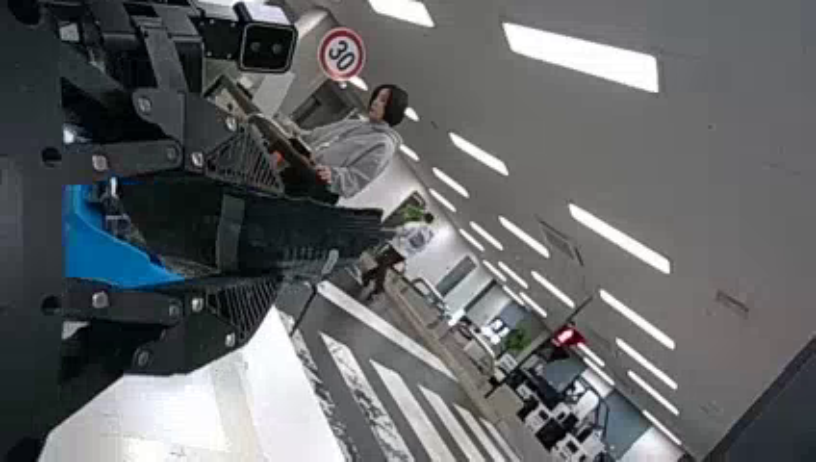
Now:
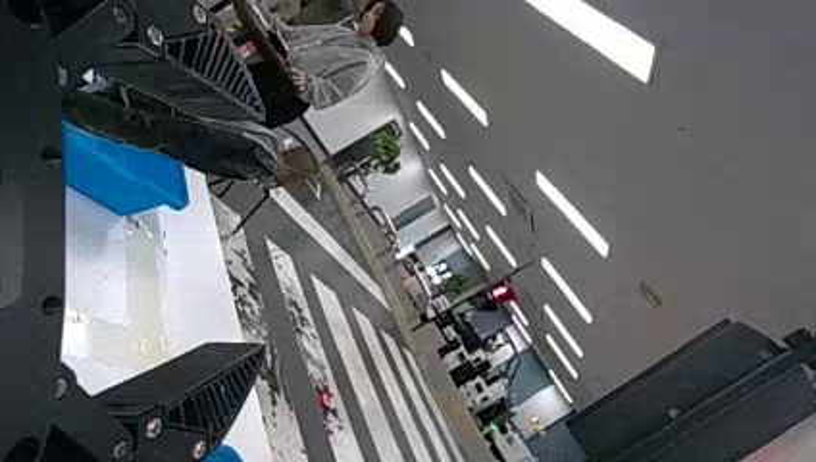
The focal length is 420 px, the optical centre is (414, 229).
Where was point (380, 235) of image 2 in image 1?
[427, 306]
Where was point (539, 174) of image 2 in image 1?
[573, 206]
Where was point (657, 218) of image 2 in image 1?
[711, 220]
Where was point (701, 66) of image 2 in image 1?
[708, 62]
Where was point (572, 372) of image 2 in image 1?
[671, 408]
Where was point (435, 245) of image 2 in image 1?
[485, 303]
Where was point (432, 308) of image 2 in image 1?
[499, 370]
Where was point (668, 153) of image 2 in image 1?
[702, 152]
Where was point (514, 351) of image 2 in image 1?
[598, 397]
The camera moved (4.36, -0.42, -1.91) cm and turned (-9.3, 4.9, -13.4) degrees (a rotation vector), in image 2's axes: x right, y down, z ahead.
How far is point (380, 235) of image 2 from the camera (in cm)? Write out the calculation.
Same point in image 1: (427, 306)
Lens distortion: small
Corrected for the turn = (427, 306) rotated by (9.3, -4.9, 13.4) degrees = (381, 234)
Shift in x = 381 - 380 = 1 px, too small to triangulate
Depth ~ 714.2 cm
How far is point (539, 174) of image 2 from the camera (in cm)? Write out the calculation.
Same point in image 1: (573, 206)
Lens distortion: small
Corrected for the turn = (573, 206) rotated by (9.3, -4.9, 13.4) degrees = (544, 172)
Shift in x = 544 - 539 = 5 px, too small to triangulate
Depth ~ 486.6 cm
